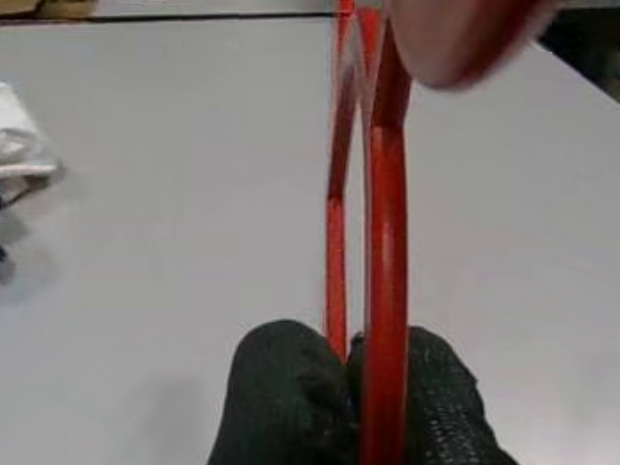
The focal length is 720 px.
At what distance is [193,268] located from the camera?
0.321 meters

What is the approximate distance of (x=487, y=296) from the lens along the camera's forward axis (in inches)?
12.23

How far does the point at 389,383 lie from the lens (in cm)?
6.2

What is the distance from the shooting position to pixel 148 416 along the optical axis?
0.241 m

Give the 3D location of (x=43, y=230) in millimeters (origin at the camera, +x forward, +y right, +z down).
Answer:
(348, -128, 0)

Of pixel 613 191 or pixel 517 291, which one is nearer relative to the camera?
pixel 517 291

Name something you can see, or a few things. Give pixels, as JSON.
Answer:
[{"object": "thin red hanger", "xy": [383, 239]}]

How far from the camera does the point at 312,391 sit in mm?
71

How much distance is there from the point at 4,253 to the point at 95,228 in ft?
0.176

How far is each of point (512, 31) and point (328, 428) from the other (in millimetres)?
37

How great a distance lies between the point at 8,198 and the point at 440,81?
1.154ft

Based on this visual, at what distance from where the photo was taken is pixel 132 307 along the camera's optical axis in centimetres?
29.3

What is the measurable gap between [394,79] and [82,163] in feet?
1.234

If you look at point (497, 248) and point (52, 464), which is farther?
point (497, 248)

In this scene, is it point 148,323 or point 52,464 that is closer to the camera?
point 52,464

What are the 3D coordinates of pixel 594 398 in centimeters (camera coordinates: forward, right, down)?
(25.7, 10.2, 6.0)

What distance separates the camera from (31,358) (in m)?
0.263

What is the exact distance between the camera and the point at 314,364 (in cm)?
7.6
